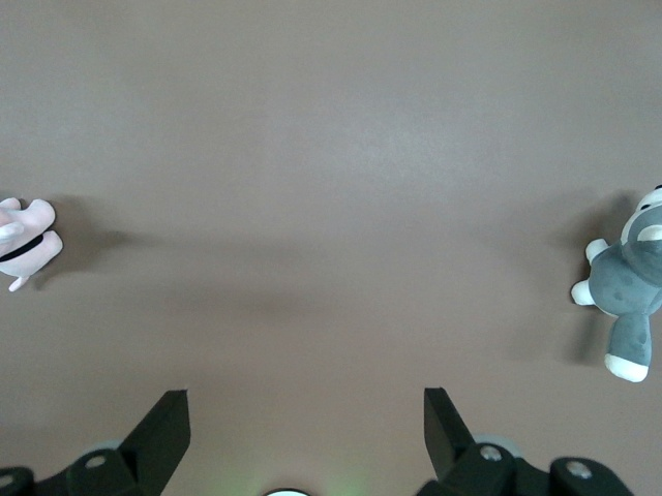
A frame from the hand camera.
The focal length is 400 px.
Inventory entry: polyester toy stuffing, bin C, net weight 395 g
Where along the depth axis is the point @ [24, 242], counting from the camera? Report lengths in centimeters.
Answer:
Roughly 56.8 centimeters.
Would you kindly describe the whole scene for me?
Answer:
A plain, smooth greyish-beige surface fills most of the view, with soft shadows and a faint sheen. A pale plush toy with a dark band is partly visible at the left edge, and a blue-grey and white plush toy is partly cut off at the right edge. Two black gripper fingers reach in from the bottom, with a small bright rounded object between them at the lower edge.
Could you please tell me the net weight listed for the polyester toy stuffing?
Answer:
The listed net weight is 395 g.
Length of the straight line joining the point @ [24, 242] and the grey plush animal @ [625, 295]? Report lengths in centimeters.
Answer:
The distance is about 87.3 centimeters.
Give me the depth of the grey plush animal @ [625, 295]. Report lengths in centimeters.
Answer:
Approximately 58.0 centimeters.
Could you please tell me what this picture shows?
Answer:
The picture shows two plush toys, one pale and one blue-grey and white, at opposite sides of a plain greyish-beige surface, with black gripper parts along the bottom edge.
